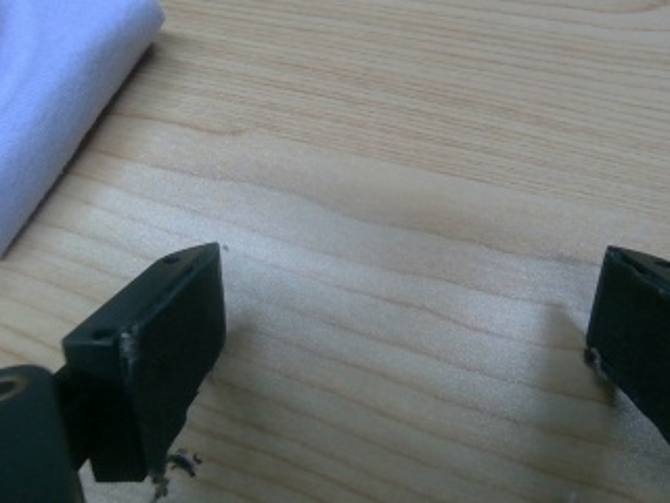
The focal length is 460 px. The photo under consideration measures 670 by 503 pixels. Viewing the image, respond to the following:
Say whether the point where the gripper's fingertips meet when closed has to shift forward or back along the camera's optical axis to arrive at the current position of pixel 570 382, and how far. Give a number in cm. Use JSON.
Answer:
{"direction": "back", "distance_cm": 1.8}

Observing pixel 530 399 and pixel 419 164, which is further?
pixel 419 164

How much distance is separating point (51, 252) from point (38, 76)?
0.044 metres

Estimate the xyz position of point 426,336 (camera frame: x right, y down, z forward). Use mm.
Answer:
(20, 19, 101)

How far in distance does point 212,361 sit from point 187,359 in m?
0.023

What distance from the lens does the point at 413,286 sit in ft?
0.349

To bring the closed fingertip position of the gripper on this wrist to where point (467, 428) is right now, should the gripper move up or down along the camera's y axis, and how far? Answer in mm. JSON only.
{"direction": "down", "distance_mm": 30}

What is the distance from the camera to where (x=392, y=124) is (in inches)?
5.10

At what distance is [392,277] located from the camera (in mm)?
108

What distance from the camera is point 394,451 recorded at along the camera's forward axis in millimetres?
90

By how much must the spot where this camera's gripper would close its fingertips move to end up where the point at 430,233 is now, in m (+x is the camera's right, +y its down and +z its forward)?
(0.008, -0.011, 0.001)

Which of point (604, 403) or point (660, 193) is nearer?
point (604, 403)

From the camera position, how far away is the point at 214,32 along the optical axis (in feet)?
0.497

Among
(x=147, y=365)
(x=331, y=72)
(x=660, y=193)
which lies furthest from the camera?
(x=331, y=72)

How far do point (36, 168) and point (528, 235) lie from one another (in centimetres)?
12.3

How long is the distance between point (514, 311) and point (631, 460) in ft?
0.120

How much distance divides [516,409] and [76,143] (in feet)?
0.416

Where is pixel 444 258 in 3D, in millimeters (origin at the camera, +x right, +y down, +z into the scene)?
(27, 2, 109)

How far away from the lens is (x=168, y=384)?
0.068m

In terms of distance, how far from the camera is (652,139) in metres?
0.123

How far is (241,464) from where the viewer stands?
91mm

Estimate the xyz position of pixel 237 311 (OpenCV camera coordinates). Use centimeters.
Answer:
(-2.2, 1.4, 10.6)

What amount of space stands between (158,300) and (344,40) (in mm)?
114

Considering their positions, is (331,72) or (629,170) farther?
(331,72)

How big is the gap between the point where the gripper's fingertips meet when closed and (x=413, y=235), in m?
0.011

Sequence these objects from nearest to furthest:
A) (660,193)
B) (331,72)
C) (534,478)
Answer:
(534,478) → (660,193) → (331,72)

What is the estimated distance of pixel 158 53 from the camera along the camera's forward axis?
148mm
